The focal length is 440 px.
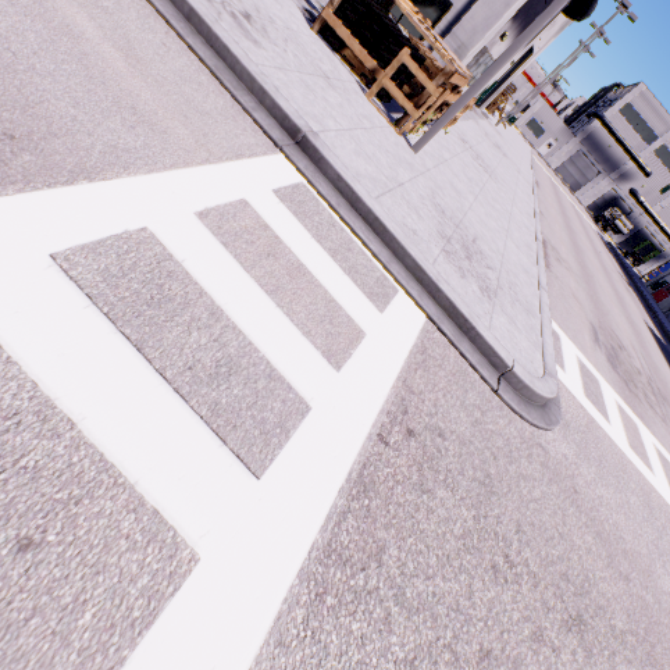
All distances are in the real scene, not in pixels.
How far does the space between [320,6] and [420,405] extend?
44.5ft

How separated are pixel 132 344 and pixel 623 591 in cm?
609

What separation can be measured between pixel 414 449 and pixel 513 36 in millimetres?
21491

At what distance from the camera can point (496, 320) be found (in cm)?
700

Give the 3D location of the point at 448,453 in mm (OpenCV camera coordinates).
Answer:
(1111, 1167, 4429)

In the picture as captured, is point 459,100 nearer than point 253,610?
No

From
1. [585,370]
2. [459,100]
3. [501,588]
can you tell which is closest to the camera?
[501,588]

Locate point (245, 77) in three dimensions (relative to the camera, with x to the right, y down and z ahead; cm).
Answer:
(-120, -346, 588)

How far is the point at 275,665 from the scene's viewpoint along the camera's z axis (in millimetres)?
2251

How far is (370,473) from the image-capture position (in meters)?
3.51

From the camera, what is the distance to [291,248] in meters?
4.57

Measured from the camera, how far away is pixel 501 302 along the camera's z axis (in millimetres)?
7735

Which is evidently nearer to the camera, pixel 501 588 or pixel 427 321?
pixel 501 588

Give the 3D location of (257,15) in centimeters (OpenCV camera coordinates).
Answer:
(-133, -548, 753)

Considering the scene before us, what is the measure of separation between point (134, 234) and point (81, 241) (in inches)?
16.3

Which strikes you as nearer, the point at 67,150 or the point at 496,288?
the point at 67,150

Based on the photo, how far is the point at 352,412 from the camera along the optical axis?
149 inches

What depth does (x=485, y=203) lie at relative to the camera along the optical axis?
12.2m

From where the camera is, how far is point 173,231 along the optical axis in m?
3.50

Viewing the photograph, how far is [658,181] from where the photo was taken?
224 ft

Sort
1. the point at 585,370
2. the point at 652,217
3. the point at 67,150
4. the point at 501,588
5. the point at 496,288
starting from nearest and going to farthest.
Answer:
1. the point at 67,150
2. the point at 501,588
3. the point at 496,288
4. the point at 585,370
5. the point at 652,217

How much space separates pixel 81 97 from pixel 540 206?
25.6 metres

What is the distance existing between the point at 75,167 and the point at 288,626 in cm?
332
